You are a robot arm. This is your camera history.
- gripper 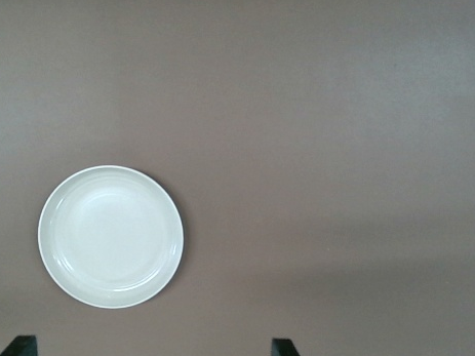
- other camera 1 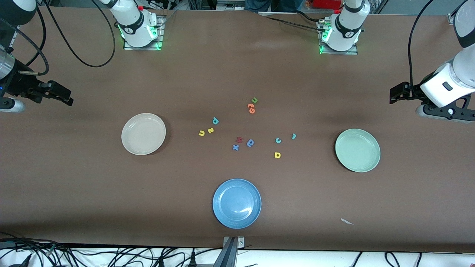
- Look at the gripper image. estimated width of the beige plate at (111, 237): 199 millimeters
